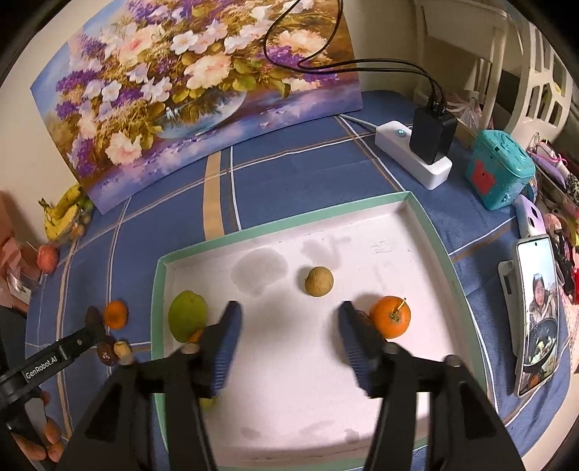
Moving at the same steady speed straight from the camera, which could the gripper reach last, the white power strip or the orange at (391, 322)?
the white power strip
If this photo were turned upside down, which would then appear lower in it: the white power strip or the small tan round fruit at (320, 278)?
the white power strip
